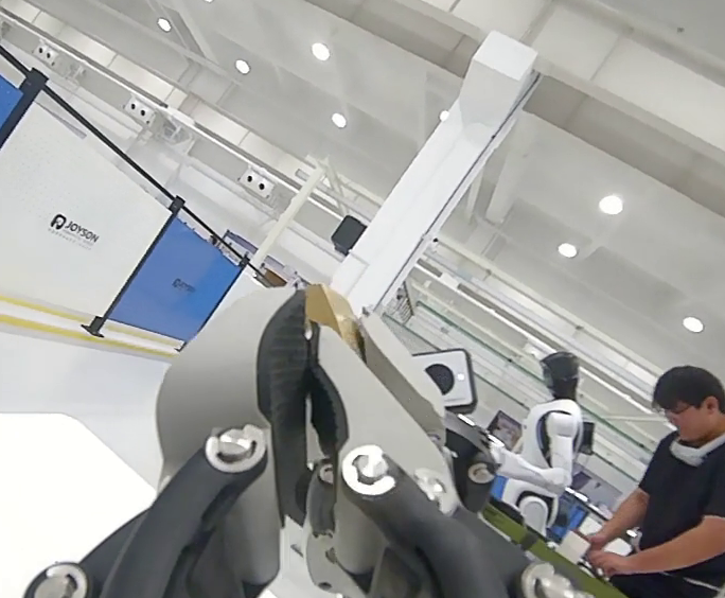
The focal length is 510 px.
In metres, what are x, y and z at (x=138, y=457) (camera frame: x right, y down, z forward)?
(-1.005, 0.709, 2.156)

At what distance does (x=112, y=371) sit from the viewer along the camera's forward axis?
2.888 m

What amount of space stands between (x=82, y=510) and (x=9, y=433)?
13.9cm

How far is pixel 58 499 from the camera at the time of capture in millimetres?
524

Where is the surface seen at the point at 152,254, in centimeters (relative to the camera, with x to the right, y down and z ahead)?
(-149.4, -31.6, 352.8)

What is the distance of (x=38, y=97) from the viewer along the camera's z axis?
87.02 inches

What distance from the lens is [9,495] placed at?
0.470 metres

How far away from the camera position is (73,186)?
2637mm

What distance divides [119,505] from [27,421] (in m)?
0.172

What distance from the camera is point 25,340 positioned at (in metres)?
2.410

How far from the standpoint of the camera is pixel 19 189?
2358 mm

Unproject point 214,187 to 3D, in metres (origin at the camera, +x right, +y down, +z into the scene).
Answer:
(-1.933, -1.462, 6.619)

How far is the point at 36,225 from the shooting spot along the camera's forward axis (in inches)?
100.32

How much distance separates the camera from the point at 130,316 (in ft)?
12.123
